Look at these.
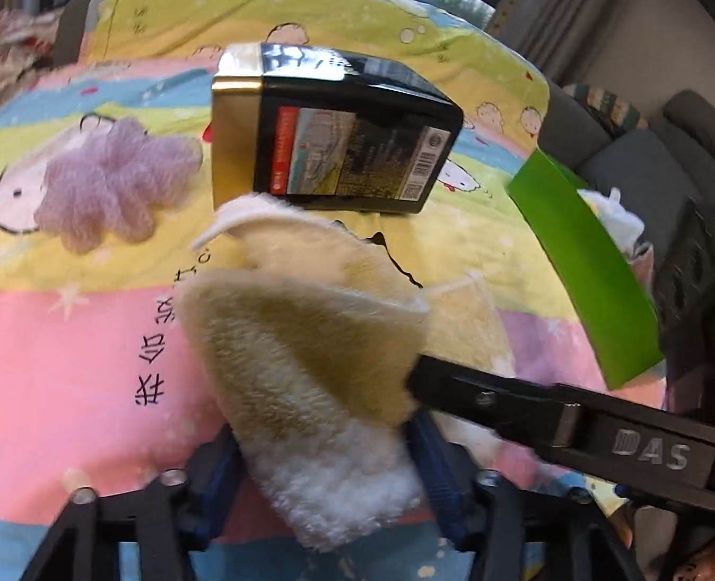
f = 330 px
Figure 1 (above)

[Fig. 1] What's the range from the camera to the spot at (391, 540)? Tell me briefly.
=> The depth at the spot at (391, 540) is 10.2 centimeters.
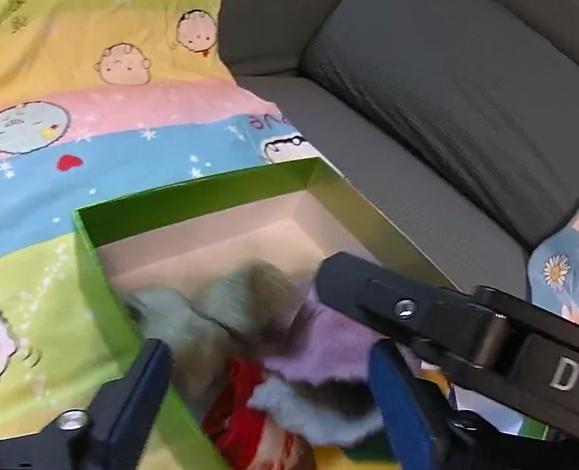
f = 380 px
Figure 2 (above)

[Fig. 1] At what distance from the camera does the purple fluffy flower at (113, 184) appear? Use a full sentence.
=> From the lens, the purple fluffy flower at (113, 184) is about 13.5 centimeters away.
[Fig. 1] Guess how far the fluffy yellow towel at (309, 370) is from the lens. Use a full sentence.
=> The range from the camera to the fluffy yellow towel at (309, 370) is 9.7 centimeters.
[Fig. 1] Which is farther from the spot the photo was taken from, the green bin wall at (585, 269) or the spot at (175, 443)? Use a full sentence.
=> As for the green bin wall at (585, 269) and the spot at (175, 443), the farther away is the green bin wall at (585, 269).
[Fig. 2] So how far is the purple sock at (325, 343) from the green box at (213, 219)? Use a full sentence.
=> The straight-line distance between the purple sock at (325, 343) and the green box at (213, 219) is 13.3 centimeters.
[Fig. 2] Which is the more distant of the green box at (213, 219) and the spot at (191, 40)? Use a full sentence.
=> Of the green box at (213, 219) and the spot at (191, 40), the one with the larger depth is the spot at (191, 40).
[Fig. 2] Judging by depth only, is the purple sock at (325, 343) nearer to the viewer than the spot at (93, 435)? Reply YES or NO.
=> NO.
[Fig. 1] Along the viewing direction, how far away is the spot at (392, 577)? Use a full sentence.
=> The distance from the camera to the spot at (392, 577) is 9.2 centimeters.
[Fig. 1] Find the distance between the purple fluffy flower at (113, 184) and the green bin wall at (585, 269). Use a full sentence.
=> The distance from the purple fluffy flower at (113, 184) to the green bin wall at (585, 269) is 36.5 centimeters.
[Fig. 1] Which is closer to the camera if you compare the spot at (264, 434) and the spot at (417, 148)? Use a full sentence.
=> The spot at (264, 434) and the spot at (417, 148) differ in depth, and the closer of them is the spot at (264, 434).
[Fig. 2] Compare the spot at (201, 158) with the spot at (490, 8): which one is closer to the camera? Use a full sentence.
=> Of the spot at (201, 158) and the spot at (490, 8), the lower depth value goes to the spot at (201, 158).
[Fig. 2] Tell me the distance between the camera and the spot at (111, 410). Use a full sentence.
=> The range from the camera to the spot at (111, 410) is 7.6 centimeters.
